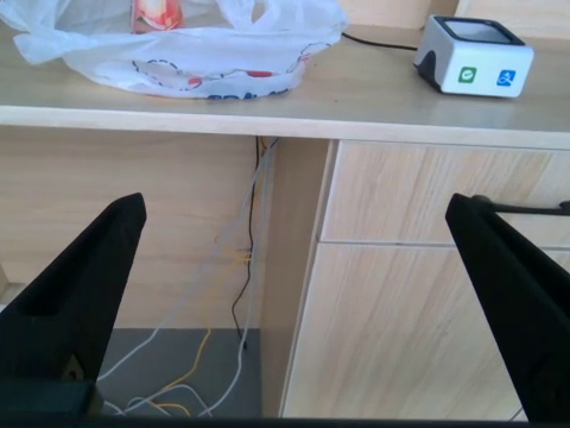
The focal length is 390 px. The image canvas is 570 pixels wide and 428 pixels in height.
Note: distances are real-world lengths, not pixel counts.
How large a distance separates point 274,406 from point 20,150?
0.80 metres

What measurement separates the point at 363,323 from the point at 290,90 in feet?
1.12

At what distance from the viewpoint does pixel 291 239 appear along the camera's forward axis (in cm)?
61.5

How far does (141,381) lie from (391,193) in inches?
39.86

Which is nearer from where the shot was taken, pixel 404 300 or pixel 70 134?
pixel 404 300

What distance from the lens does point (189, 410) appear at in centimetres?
106.8

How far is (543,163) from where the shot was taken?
0.42 meters

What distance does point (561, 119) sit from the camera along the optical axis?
1.408 ft

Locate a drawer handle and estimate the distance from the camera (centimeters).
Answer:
(527, 208), 43.7 centimeters

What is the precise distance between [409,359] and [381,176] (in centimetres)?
35.6

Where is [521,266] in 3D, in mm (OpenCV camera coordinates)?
(59, 13, 99)

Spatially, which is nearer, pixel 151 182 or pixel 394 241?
pixel 394 241

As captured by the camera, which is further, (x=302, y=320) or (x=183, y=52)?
(x=302, y=320)

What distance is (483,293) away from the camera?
0.11m

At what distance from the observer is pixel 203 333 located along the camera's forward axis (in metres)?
1.23

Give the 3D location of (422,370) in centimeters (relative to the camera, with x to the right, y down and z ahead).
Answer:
(22.7, 25.9, 64.2)

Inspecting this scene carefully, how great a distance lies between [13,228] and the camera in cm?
99.1

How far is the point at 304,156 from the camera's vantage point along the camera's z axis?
1.729ft
